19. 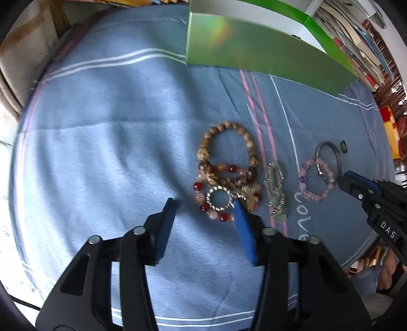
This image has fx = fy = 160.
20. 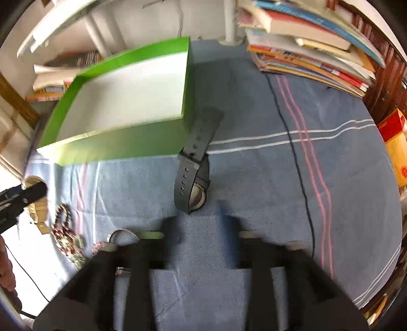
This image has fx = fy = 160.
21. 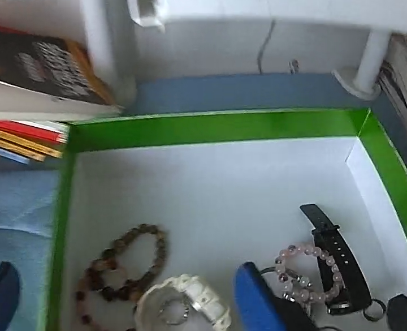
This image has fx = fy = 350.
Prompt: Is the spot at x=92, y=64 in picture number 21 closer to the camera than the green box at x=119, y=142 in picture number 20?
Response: no

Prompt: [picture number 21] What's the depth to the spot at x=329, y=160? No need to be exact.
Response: 34 centimeters

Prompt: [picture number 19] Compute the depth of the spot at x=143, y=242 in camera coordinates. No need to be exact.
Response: 7 centimeters

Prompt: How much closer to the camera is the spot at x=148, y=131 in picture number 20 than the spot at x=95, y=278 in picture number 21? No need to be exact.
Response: 9 centimeters

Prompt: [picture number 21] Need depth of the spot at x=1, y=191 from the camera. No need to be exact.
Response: 29 centimeters

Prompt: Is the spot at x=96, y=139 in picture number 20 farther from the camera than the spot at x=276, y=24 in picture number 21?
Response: no

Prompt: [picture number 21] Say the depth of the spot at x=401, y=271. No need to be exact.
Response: 26 centimeters

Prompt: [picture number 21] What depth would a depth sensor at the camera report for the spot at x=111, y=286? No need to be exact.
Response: 25 centimeters

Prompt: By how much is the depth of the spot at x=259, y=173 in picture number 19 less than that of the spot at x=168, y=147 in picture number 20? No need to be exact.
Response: 4 centimeters

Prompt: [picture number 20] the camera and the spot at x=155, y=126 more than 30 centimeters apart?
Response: no

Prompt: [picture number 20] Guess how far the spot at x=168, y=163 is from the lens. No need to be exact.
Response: 20 centimeters

